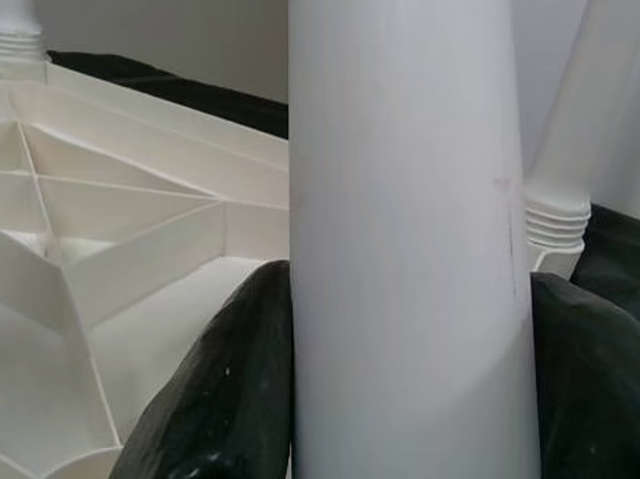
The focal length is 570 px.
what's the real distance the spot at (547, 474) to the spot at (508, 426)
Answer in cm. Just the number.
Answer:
0.8
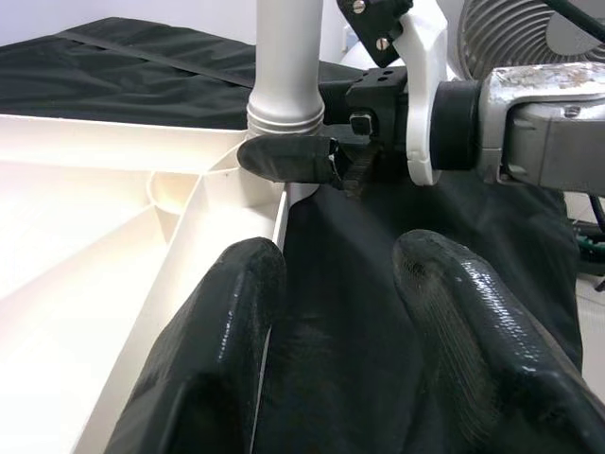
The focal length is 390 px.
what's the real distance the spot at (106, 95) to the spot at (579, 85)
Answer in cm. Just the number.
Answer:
39.8
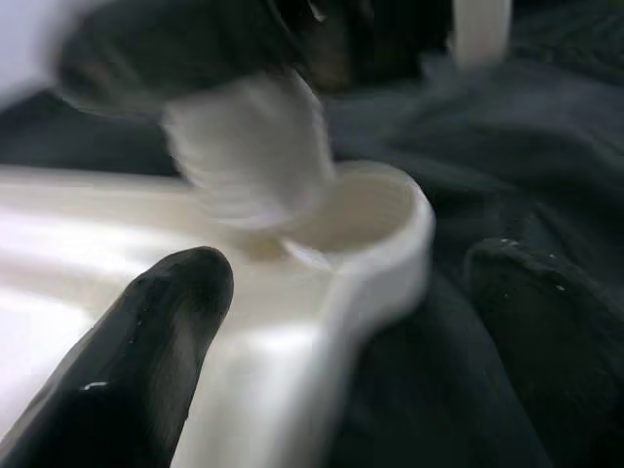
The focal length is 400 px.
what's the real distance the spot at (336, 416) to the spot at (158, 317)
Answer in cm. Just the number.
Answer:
9.6
